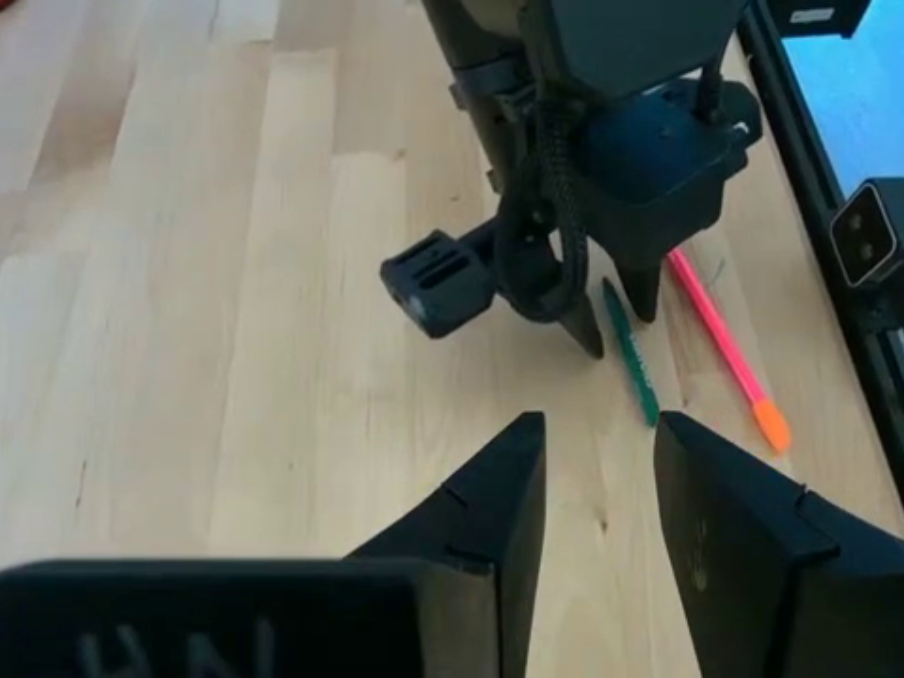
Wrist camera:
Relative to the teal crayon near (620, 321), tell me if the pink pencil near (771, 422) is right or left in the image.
right
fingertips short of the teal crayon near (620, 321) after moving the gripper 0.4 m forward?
no
